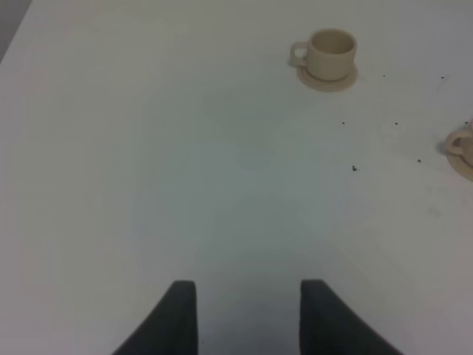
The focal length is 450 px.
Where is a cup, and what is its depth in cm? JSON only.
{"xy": [330, 48], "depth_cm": 54.8}
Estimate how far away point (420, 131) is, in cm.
49.4
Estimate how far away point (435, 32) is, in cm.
60.8
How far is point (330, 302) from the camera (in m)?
0.103
